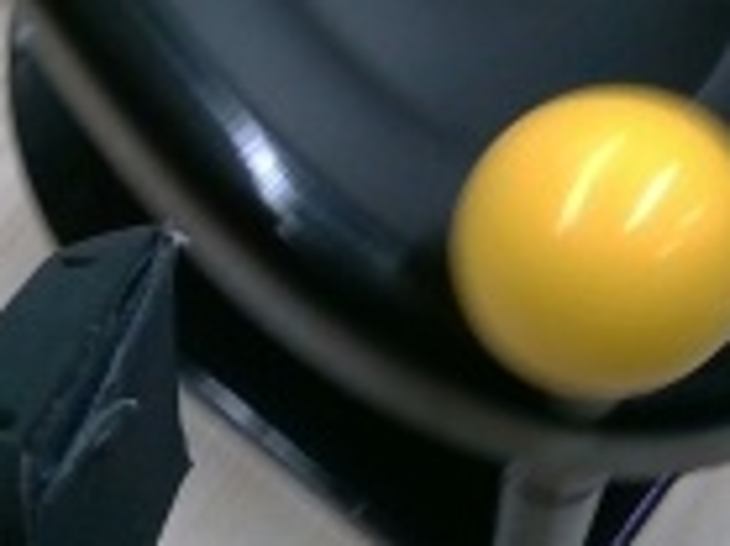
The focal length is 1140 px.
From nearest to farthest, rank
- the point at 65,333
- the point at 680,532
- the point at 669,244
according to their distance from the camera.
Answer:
the point at 65,333
the point at 669,244
the point at 680,532

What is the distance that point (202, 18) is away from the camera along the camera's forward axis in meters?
0.14

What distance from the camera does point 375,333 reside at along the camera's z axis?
13.5cm

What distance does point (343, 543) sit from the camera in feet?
0.79

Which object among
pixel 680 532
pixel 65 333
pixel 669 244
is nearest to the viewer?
pixel 65 333

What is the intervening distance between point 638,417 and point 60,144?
0.19 m

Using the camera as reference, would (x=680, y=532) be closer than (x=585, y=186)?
No

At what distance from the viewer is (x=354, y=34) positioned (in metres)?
0.15

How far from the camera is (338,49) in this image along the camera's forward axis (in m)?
0.14

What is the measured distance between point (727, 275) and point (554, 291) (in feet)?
0.06

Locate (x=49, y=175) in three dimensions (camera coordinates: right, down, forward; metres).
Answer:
(-0.078, -0.024, 0.284)

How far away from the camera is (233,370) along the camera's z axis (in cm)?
25.6

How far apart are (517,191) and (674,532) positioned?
0.14 m

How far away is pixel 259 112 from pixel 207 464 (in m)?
0.13

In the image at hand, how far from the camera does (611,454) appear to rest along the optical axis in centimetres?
14.3

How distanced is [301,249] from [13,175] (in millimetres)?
184

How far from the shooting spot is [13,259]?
28.3 cm

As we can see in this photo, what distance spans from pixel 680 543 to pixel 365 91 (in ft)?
0.46

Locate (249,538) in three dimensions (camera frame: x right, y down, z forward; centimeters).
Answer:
(-2.4, 5.6, 24.3)

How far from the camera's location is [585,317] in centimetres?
11.5

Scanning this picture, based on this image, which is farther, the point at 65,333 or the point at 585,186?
the point at 585,186

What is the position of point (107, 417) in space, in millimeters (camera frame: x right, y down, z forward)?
(-18, 10, 82)
